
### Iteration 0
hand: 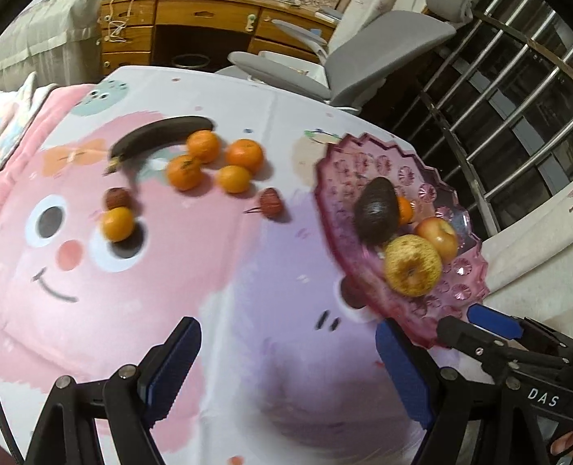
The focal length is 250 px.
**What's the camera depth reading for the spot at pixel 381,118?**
87.3 centimeters

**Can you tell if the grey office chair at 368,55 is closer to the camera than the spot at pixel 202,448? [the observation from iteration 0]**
No

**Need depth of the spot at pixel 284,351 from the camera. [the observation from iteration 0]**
21.2 centimeters


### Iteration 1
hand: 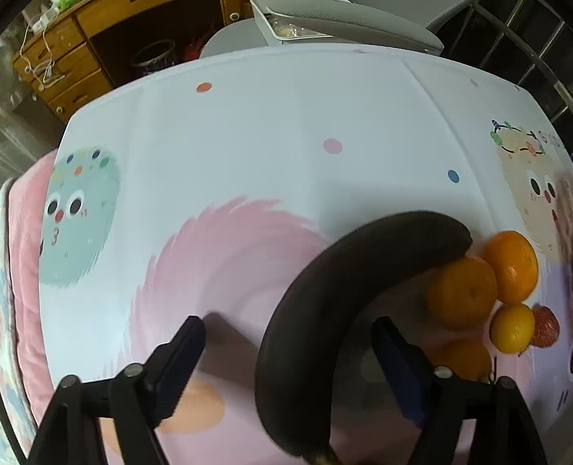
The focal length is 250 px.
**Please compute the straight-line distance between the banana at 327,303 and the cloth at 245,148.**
10.5 centimeters

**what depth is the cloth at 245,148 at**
14.9 centimeters

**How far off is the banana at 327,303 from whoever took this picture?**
9.5 centimeters

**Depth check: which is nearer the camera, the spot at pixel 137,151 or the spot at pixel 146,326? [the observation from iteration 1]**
The spot at pixel 146,326


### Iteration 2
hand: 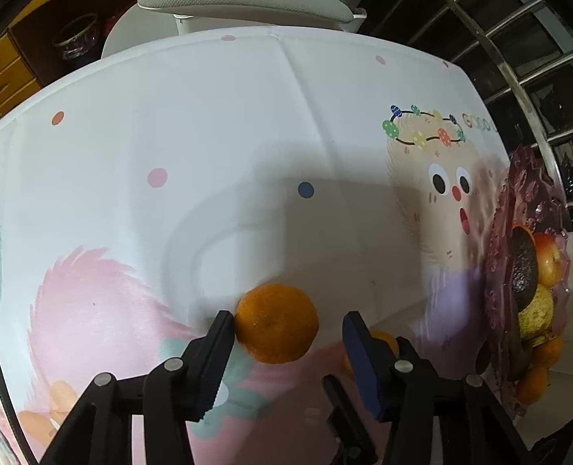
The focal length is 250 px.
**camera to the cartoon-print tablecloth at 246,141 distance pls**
14.9 centimeters

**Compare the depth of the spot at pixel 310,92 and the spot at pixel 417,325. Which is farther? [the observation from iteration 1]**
The spot at pixel 310,92

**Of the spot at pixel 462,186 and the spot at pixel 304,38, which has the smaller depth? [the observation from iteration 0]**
The spot at pixel 462,186

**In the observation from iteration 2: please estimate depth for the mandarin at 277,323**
10.5 centimeters

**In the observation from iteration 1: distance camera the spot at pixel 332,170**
14.5 centimeters

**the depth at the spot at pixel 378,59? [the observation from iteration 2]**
20.0 centimeters

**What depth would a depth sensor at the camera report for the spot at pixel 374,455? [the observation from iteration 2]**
8.6 centimeters

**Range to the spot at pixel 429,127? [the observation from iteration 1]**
16.1 centimeters

